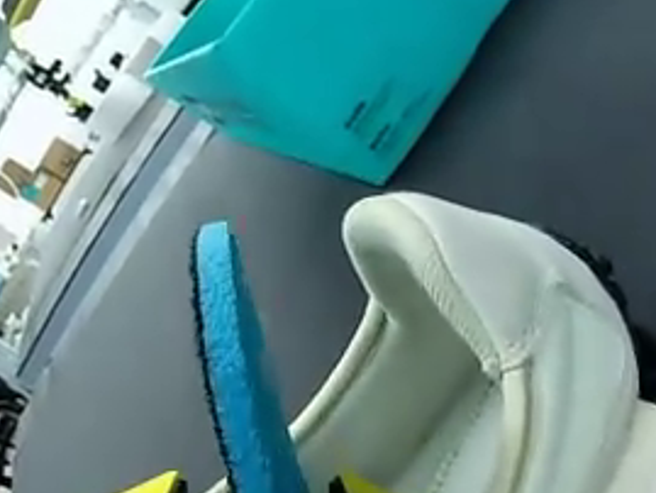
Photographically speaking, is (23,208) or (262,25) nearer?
(262,25)

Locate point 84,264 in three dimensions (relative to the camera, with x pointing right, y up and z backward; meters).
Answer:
(-0.570, -0.037, -1.108)

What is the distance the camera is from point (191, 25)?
1.871ft

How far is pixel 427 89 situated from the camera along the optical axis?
0.32 metres

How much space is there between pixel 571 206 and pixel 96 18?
15.238 feet

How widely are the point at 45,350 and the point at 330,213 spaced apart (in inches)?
41.77

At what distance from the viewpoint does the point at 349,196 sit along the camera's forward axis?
0.36 m

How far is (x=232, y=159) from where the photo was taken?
0.60 metres

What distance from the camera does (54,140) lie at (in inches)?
154.64

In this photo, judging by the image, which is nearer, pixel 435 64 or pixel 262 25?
pixel 262 25

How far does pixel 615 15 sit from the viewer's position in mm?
246

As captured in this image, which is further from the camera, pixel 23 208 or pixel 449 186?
pixel 23 208

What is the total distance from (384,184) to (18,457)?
0.79 metres

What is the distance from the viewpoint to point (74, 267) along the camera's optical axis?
3.712 feet

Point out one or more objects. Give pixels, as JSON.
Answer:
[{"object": "blue insole", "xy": [237, 396]}]

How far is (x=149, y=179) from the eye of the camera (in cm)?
113.0

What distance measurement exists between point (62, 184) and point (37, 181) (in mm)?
227

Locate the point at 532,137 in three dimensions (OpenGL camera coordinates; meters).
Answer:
(0.110, 0.058, -0.254)
